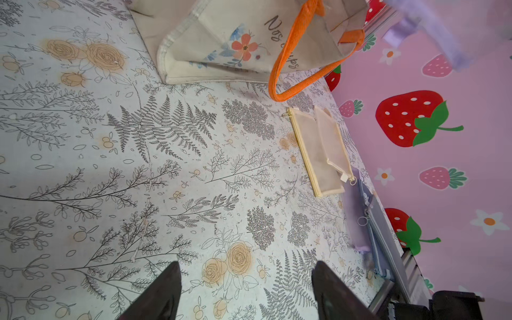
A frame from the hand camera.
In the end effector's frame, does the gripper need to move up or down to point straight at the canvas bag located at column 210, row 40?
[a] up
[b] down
a
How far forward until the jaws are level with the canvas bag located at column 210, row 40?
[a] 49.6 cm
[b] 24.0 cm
b
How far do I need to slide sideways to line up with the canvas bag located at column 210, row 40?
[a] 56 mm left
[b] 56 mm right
a
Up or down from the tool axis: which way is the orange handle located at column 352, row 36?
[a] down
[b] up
b
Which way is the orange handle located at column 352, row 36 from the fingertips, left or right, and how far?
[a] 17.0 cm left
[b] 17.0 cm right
b
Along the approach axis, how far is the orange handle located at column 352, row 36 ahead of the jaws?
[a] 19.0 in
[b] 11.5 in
b
